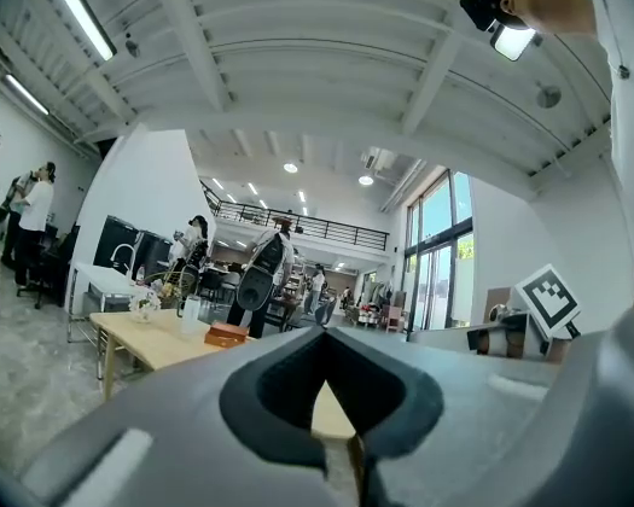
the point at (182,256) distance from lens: 7.1 feet
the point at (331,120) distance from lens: 4.7 feet
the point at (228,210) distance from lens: 23.8 feet
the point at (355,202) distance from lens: 22.2 feet
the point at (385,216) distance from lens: 21.8 feet
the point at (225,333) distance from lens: 3.5 feet
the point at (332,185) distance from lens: 22.5 feet
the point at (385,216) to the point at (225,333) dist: 22.1 feet
